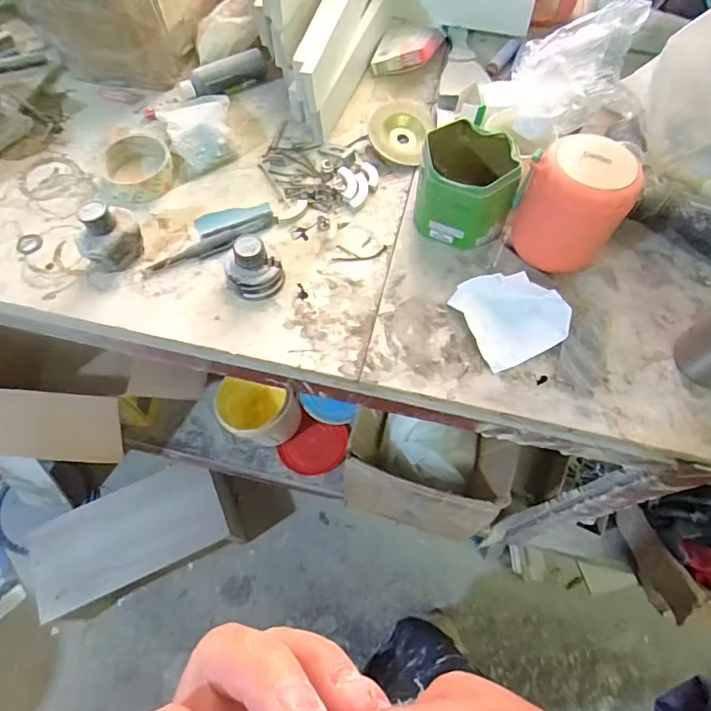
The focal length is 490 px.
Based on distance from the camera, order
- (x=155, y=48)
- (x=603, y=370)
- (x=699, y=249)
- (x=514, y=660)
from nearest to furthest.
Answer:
(x=603, y=370), (x=699, y=249), (x=155, y=48), (x=514, y=660)

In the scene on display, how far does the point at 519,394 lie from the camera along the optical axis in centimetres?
47.0

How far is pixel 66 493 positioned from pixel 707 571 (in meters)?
1.50

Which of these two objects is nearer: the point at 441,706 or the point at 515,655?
the point at 441,706

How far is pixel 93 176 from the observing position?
60.6 cm

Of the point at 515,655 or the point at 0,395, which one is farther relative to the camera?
the point at 515,655

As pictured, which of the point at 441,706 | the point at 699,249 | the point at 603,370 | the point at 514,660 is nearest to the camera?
the point at 441,706

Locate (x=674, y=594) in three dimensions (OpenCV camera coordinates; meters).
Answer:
(0.543, 0.407, 0.832)

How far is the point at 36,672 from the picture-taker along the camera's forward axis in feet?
4.03

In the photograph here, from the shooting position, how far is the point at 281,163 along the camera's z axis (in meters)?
0.61

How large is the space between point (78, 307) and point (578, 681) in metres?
1.39

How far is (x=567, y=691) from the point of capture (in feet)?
3.90

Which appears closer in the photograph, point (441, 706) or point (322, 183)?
point (441, 706)

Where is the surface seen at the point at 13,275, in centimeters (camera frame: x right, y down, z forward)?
(-37.7, -8.8, 54.0)

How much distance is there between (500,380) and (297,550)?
3.440 ft

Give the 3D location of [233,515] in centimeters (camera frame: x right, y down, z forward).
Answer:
(-34.3, 44.9, 137.3)

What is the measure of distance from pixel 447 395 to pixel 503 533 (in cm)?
73.3

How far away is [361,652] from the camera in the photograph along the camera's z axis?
1251mm

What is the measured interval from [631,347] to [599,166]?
18.1cm

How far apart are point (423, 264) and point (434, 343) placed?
0.10 meters

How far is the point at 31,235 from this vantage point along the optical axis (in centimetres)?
56.4

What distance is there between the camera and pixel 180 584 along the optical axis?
4.266 ft

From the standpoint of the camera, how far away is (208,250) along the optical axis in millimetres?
546
